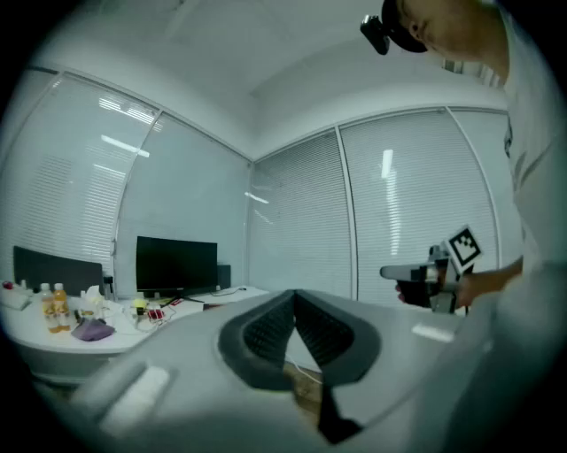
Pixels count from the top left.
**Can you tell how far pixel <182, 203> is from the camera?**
973 mm

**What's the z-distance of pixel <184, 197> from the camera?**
986 mm

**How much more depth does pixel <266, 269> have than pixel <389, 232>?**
524 mm

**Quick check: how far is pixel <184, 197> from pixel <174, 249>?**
468 mm

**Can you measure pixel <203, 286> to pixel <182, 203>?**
716 mm

